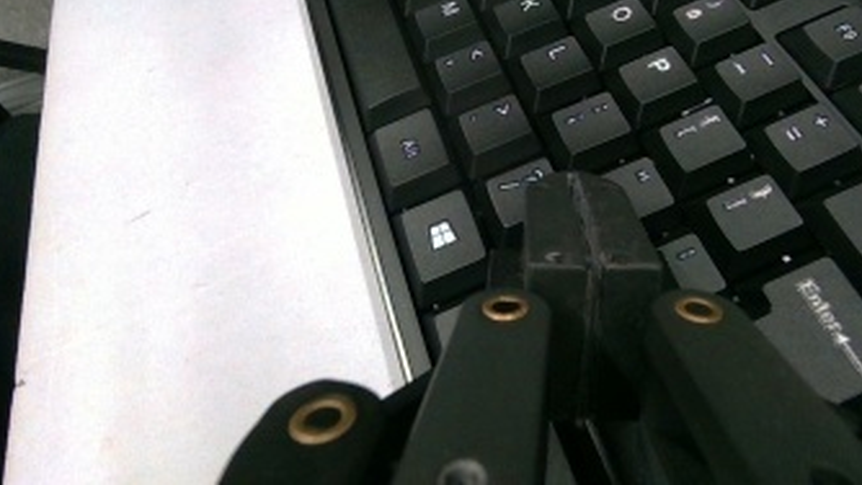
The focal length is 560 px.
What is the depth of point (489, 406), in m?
0.053
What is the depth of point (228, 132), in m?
0.162
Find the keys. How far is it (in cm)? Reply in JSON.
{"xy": [638, 99], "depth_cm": 12.4}
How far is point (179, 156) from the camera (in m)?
0.160
